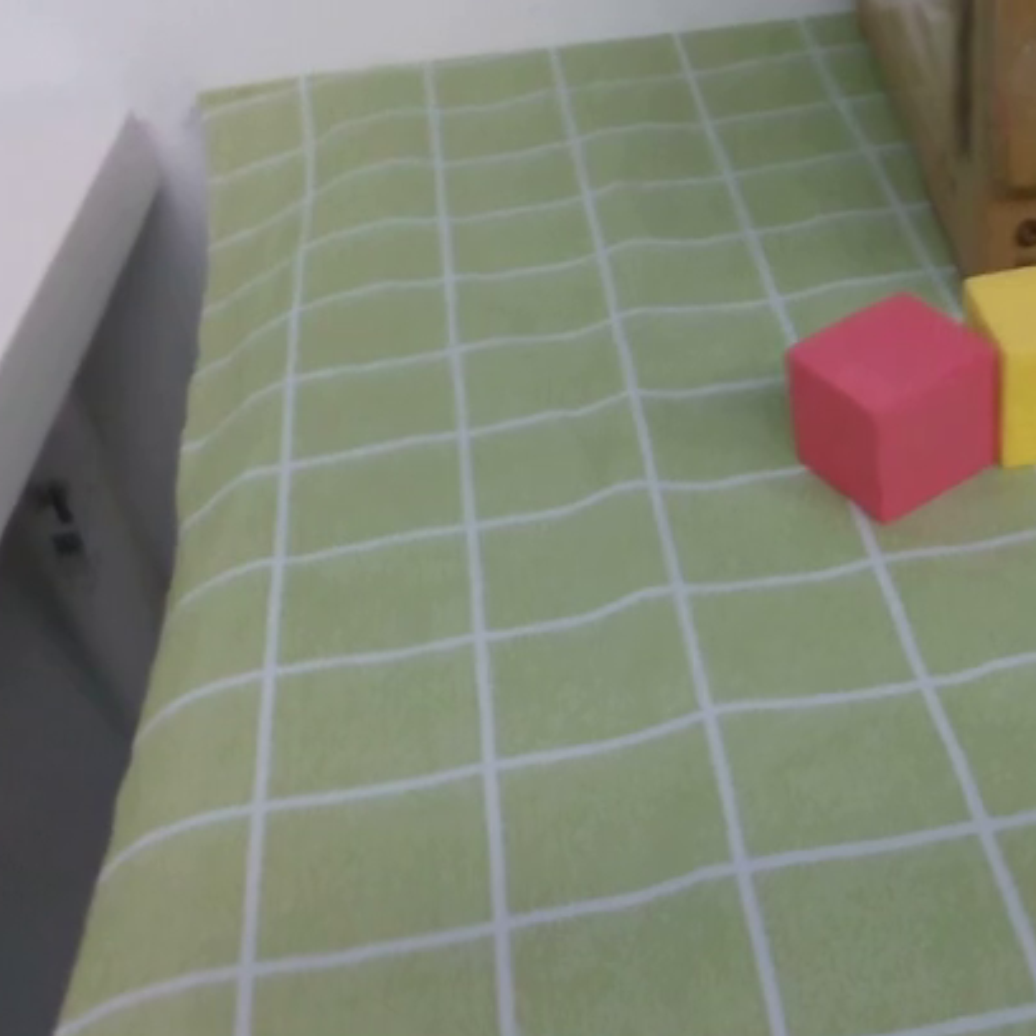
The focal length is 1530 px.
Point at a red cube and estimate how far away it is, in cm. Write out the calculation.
Location: (895, 389)
Opposite edges: (798, 455), (995, 356)
Size in pixels = √((995 - 798)² + (455 - 356)²) = 220 px
True size ≈ 6.1 cm
Distance = focal length · true size / size in pixels = 1530 · 6.1 / 220 = 42.4 cm
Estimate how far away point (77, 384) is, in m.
0.734
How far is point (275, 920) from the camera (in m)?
0.323
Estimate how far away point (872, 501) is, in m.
0.402
